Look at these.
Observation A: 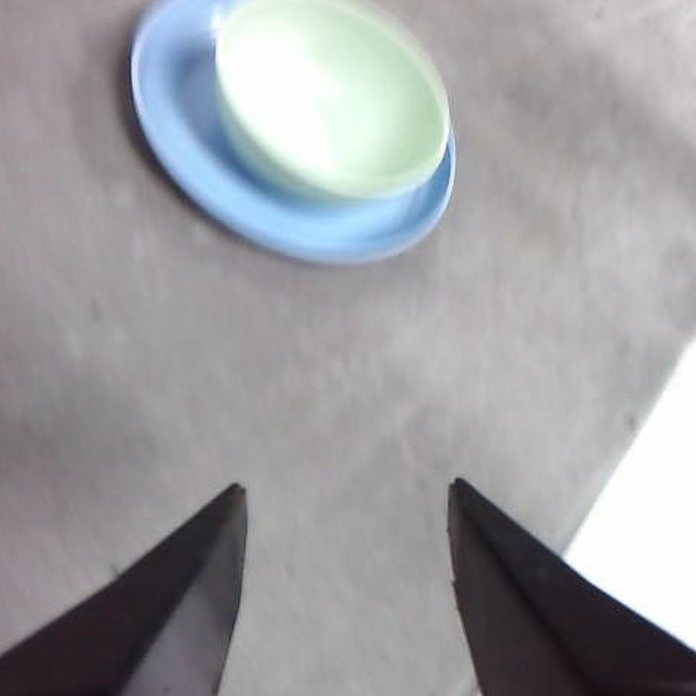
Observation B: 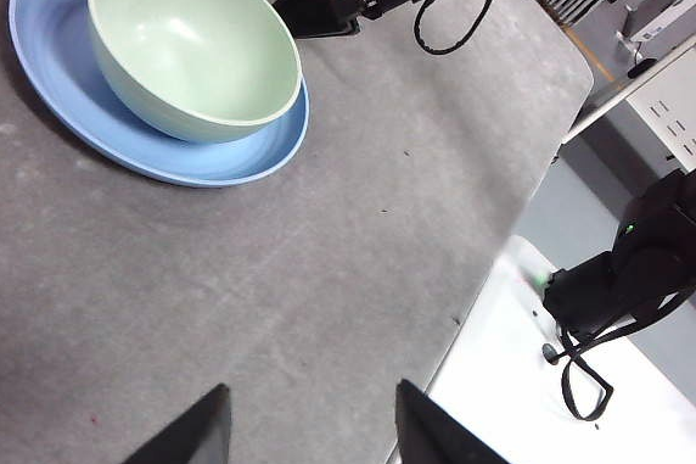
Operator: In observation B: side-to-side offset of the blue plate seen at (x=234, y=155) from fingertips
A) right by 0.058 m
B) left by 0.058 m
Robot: B) left by 0.058 m
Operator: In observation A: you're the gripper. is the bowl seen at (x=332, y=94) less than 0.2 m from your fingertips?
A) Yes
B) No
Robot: B) No
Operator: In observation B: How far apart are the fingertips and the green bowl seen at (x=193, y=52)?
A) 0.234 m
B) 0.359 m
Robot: B) 0.359 m
